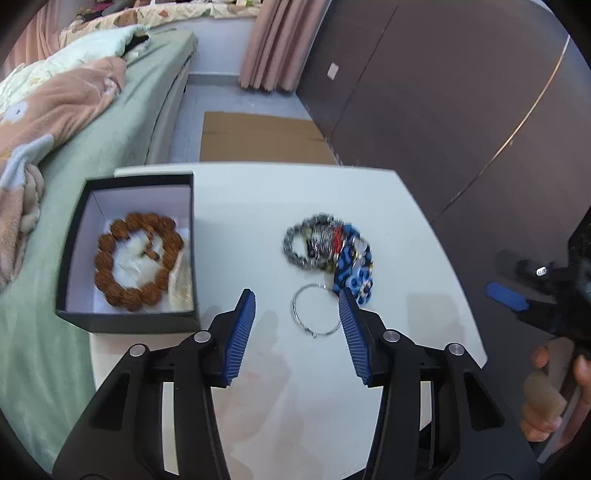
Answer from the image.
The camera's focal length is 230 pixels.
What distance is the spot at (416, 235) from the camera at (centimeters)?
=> It's 30.4 cm away.
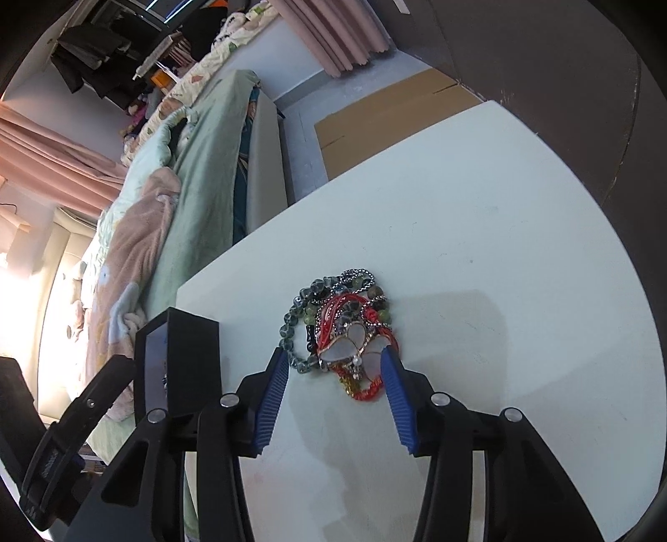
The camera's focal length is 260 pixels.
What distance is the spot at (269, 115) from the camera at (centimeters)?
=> It's 103.5 cm away.
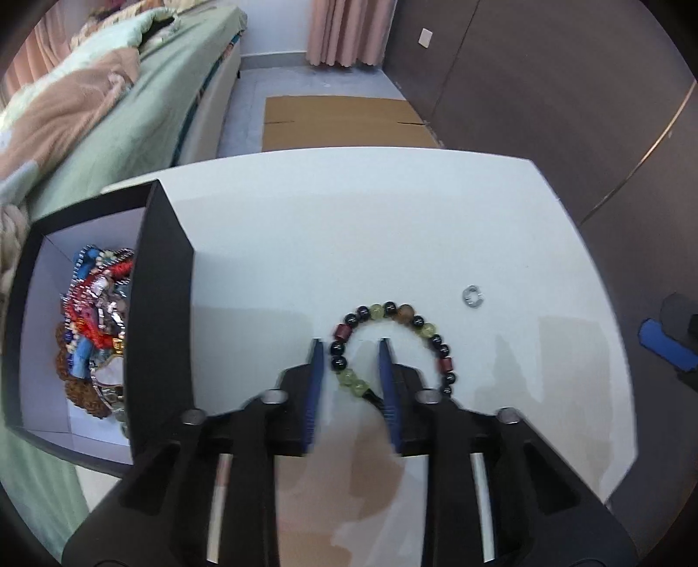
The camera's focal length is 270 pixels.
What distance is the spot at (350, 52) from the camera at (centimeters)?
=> It's 106.0 cm away.
